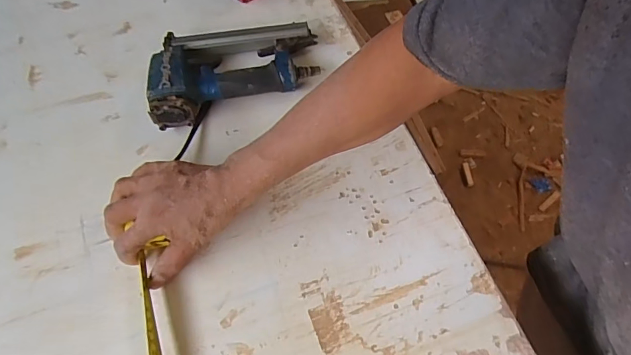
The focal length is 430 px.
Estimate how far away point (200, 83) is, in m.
0.509
